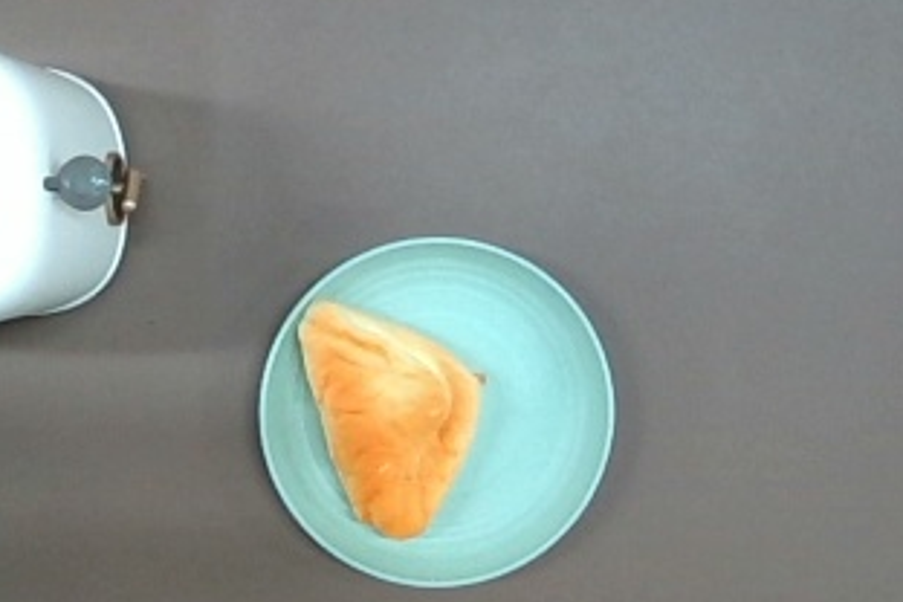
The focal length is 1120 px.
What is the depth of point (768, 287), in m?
0.649
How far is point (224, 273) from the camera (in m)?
0.643
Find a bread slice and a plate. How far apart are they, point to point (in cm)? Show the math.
Bread slice: pixel (397, 403), depth ~ 60.2 cm
Plate: pixel (476, 296), depth ~ 63.9 cm
Gap across the image ~ 7.3 cm
Depth gap = 63.9 - 60.2 = 3.7 cm
Total distance = sqrt(gap across the image**2 + depth gap**2) = sqrt(7.3**2 + 3.7**2) = 8.2 cm
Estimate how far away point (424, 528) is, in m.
0.634
